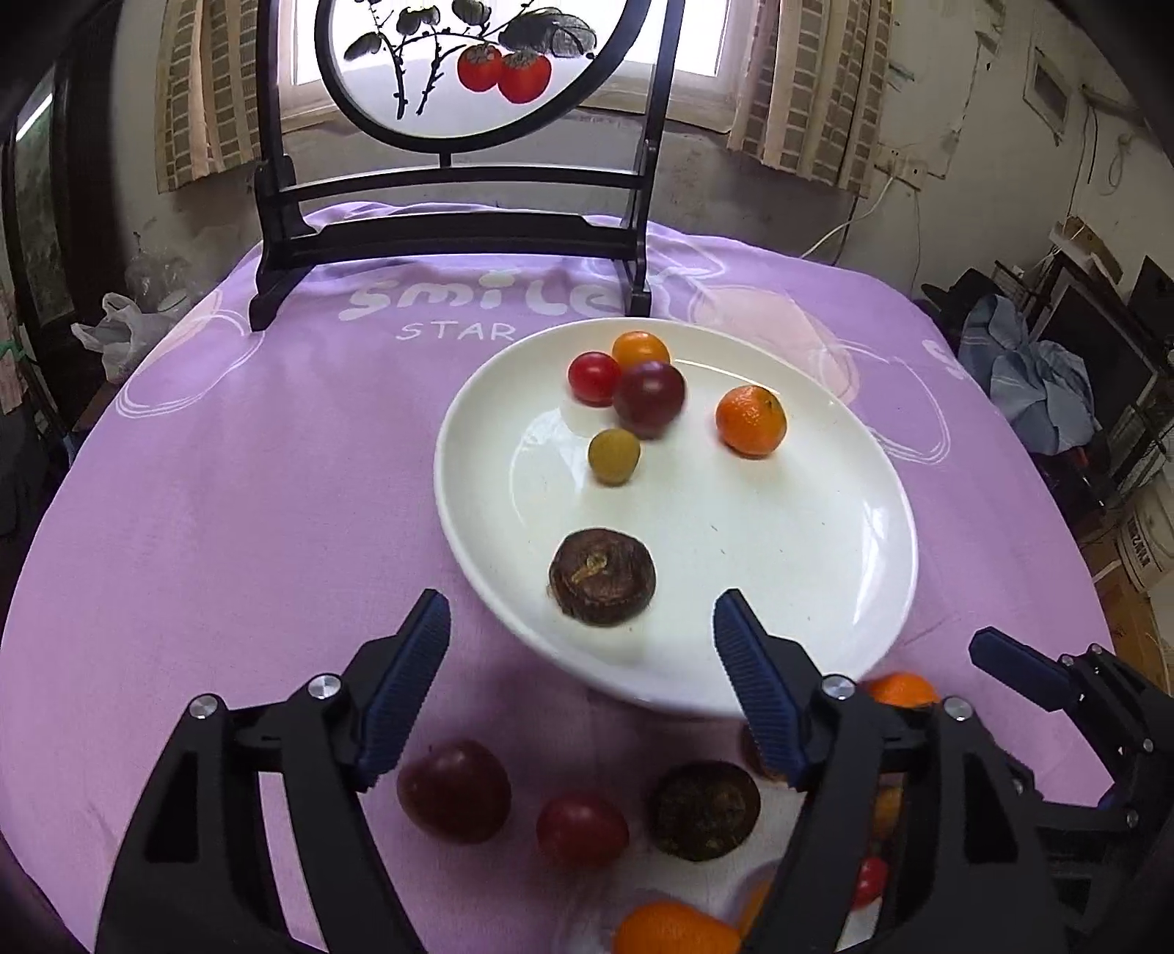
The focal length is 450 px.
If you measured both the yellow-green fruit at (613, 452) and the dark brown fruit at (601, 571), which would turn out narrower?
yellow-green fruit

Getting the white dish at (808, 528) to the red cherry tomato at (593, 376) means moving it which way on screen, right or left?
left

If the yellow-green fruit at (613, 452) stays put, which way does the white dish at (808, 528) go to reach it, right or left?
left

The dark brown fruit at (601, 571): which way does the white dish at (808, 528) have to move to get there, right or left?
left

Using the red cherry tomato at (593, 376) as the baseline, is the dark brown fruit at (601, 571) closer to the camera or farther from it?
closer

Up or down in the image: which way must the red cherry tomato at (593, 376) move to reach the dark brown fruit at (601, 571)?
down

